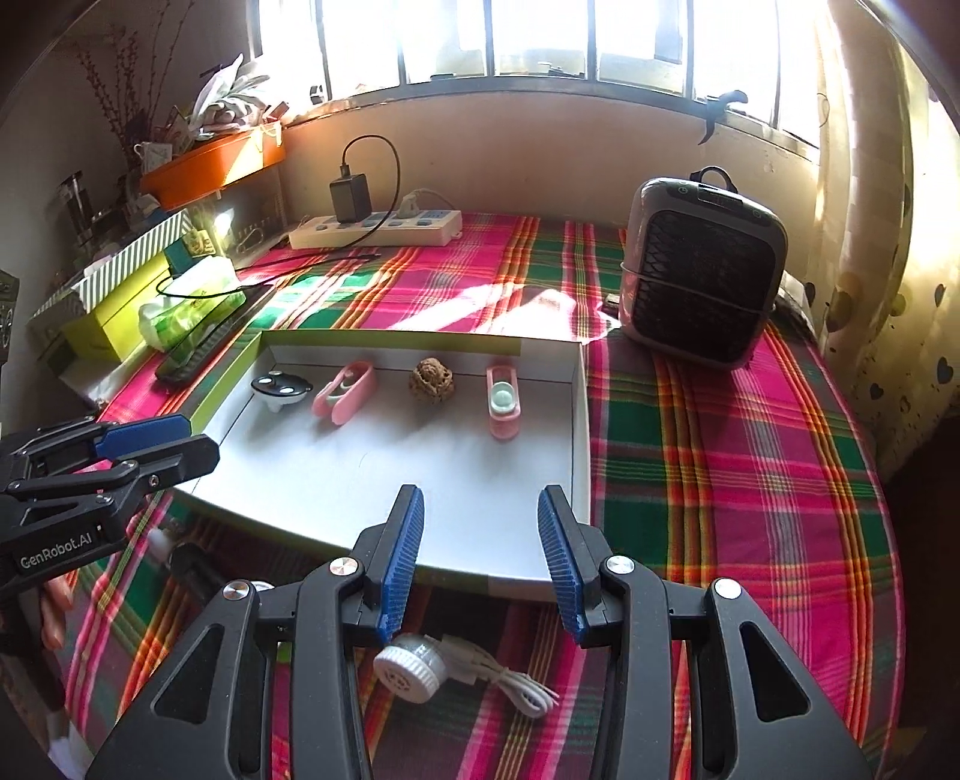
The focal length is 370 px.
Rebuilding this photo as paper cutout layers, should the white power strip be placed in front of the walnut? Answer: No
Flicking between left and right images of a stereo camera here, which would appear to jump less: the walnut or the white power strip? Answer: The white power strip
